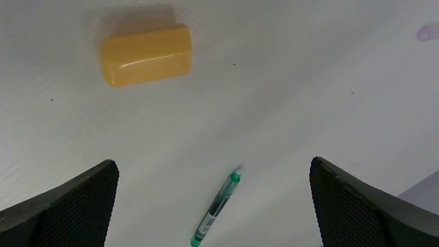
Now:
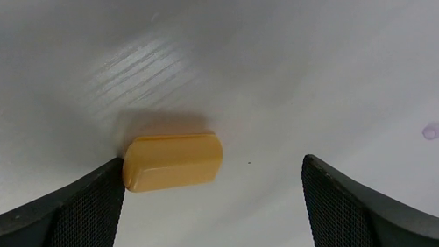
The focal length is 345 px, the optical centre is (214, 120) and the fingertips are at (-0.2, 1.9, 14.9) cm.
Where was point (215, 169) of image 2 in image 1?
[189, 61]
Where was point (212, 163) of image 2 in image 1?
[186, 53]
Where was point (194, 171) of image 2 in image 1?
[169, 61]
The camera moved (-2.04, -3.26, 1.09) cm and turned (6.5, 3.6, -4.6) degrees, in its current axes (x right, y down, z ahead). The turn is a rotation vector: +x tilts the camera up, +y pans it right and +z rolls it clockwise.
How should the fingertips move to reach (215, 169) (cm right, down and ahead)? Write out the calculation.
In image 1: (189, 61)
Lens distortion: small
Without the rotation = (189, 61) rotated by (-6.5, -3.6, 4.6) degrees = (171, 98)
Disparity in y = 98 - 169 = -71 px
Pixels from centre = 98 - 120 = -22 px
Depth = (focal length * move down - pixels from centre * move ahead) / disparity = (345 * (-3.26) - (-22) * 1.09) / (-71) = (-1124.7 - (-23.98)) / (-71) = -1100.72 / (-71) = 15.5 cm
Right of the camera = (x - centre x) * depth / focal length = (215 - 214) * 15.5 / 345 = 0.0 cm
Down from the camera = (y - centre y) * depth / focal length = (169 - 120) * 15.5 / 345 = 2.2 cm
From the fingertips = (right, down, depth) - fingertips = (0.0, 2.2, 15.5) - (-0.2, 1.9, 14.9) = (0.2, 0.3, 0.6) cm
Between the fingers? yes
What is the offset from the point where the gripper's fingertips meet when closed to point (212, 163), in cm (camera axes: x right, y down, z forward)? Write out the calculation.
In image 1: (186, 53)
Lens distortion: small
Without the rotation = (186, 53) rotated by (-6.5, -3.6, 4.6) degrees = (169, 90)
Disparity in y = 90 - 163 = -73 px
Pixels from centre = 90 - 120 = -30 px
Depth = (focal length * move down - pixels from centre * move ahead) / disparity = (345 * (-3.26) - (-30) * 1.09) / (-73) = (-1124.7 - (-32.7)) / (-73) = -1092 / (-73) = 15.0 cm
Right of the camera = (x - centre x) * depth / focal length = (212 - 214) * 15.0 / 345 = -0.1 cm
Down from the camera = (y - centre y) * depth / focal length = (163 - 120) * 15.0 / 345 = 1.9 cm
From the fingertips = (right, down, depth) - fingertips = (-0.1, 1.9, 15.0) - (-0.2, 1.9, 14.9) = (0.1, 0.0, 0.1) cm
Between the fingers? yes
